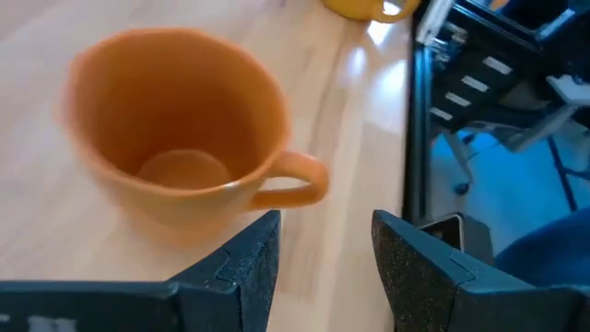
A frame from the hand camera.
1. Give me the fingertip distance to the orange mug at (x=212, y=160).
~0.112 m
